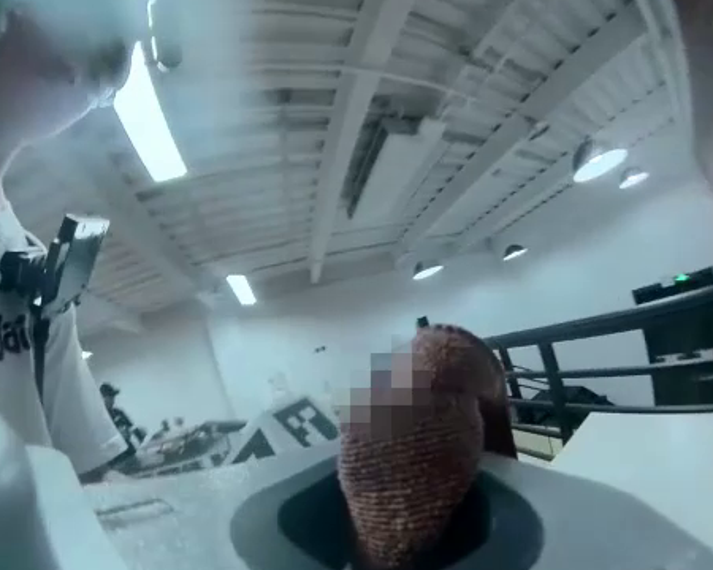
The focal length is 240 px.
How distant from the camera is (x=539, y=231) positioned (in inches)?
188.68

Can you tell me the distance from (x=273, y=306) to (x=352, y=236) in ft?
6.54

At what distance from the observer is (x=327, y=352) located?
4583 mm

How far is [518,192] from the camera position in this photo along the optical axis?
388.9 centimetres

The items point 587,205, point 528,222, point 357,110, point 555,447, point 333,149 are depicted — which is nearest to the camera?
point 357,110

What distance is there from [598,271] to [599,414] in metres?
5.44

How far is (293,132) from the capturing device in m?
1.90

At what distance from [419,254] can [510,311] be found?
301.8 centimetres

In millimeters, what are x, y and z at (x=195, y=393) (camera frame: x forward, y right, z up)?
(3792, -3000, -1858)

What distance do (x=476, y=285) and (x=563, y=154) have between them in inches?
143.39

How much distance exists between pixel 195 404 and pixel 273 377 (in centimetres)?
155.8

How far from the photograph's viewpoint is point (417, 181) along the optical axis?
8.367ft

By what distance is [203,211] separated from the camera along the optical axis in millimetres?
2386

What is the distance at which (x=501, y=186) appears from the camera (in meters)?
3.65

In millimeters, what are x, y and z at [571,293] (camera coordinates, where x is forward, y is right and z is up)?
(4246, 4886, -49)

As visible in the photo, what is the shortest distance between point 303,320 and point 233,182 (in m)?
2.97

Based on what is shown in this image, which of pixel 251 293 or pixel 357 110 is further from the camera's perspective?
pixel 251 293

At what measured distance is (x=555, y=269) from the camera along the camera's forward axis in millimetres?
4565

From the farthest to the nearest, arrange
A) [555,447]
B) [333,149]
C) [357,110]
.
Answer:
[555,447]
[333,149]
[357,110]

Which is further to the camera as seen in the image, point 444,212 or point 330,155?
point 444,212

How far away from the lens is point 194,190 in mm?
2076

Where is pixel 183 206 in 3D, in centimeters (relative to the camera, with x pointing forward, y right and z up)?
(218.0, -172.8, 80.8)

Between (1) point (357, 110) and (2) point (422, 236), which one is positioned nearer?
(1) point (357, 110)
